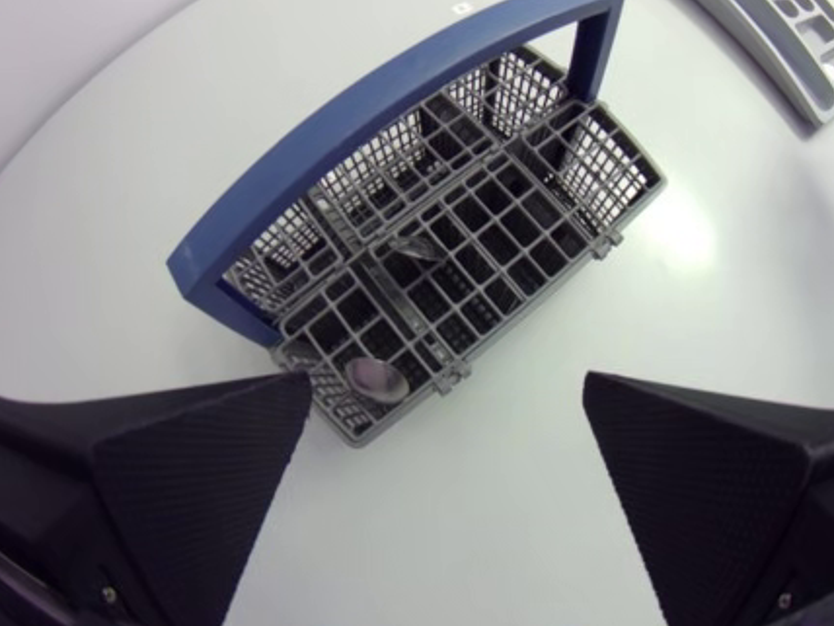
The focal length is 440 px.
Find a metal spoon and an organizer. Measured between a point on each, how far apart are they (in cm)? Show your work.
Metal spoon: pixel (377, 381), depth ≈ 17.6 cm
Organizer: pixel (462, 178), depth ≈ 21.9 cm
Difference in the image plane ≈ 9.9 cm
Depth difference = 21.9 − 17.6 = 4.3 cm
Distance = √(difference in the image plane² + depth difference²) = √(9.9² + 4.3²) = 10.8 cm
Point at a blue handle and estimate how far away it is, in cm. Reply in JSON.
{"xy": [579, 0], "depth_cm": 14.1}
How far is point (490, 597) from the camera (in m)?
0.268
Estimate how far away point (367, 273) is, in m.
0.212
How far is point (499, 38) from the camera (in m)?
0.130
